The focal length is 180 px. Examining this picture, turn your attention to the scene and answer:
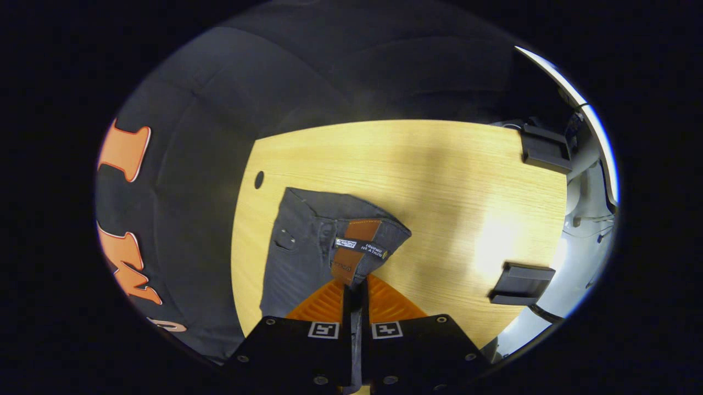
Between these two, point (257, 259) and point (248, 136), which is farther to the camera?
point (248, 136)

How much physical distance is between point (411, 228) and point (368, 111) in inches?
28.59

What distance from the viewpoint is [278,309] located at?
0.934 feet

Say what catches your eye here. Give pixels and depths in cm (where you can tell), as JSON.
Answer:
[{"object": "black cloth wall", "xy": [192, 181]}, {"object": "tabletop", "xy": [258, 179], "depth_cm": 41.7}, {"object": "waistband", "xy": [351, 244], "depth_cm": 12.5}]

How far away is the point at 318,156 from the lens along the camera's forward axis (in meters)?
0.315

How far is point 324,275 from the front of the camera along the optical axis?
241 mm

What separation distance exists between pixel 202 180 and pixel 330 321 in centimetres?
54.8

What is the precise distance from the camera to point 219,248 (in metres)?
0.459

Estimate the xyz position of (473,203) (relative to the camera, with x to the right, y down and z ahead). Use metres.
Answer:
(0.142, 0.002, 0.173)

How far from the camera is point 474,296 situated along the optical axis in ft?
0.473

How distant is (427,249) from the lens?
19.2 centimetres

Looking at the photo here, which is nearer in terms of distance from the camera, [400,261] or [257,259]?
[400,261]

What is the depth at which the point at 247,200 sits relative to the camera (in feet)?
1.403

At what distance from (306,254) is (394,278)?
5.74 inches

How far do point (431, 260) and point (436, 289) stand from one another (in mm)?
43

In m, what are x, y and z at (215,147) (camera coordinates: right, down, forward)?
(-0.414, -0.185, 0.390)

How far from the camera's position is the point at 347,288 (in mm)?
115

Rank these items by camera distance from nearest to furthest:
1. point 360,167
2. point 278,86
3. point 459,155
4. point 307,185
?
point 459,155
point 360,167
point 307,185
point 278,86
